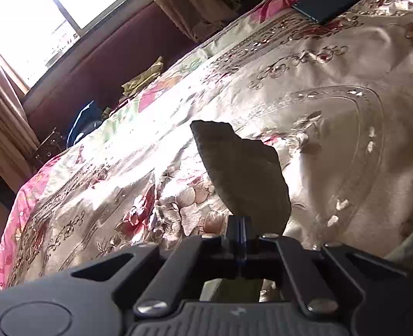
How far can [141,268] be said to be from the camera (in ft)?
0.257

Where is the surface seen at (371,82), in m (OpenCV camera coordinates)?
(0.243, -0.128, 0.369)

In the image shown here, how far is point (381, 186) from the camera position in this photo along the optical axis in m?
0.266

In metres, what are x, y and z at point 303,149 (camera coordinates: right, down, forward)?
(0.124, -0.023, 0.357)

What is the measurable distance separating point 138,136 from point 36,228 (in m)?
0.506

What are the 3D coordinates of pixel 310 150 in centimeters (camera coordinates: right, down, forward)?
(13.0, -2.2, 34.9)

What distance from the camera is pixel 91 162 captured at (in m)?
0.928

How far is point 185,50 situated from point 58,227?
1.519 metres

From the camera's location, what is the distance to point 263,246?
9.6 centimetres

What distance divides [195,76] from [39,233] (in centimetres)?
70.2

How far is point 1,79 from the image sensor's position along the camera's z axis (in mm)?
1805

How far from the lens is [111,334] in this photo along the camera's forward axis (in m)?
0.050

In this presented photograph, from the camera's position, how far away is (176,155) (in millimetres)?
589

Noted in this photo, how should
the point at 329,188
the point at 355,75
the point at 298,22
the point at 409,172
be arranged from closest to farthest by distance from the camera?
the point at 409,172 < the point at 329,188 < the point at 355,75 < the point at 298,22

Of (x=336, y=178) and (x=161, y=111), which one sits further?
(x=161, y=111)

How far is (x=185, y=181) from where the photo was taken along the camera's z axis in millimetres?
501

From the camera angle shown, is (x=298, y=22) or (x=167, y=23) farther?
(x=167, y=23)

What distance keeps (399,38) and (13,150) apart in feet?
8.008

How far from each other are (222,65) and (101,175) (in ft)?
1.493

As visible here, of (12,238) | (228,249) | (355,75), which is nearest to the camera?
(228,249)

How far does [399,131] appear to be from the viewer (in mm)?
288

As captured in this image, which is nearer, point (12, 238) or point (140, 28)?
point (12, 238)

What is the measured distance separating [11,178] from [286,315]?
253.5 cm
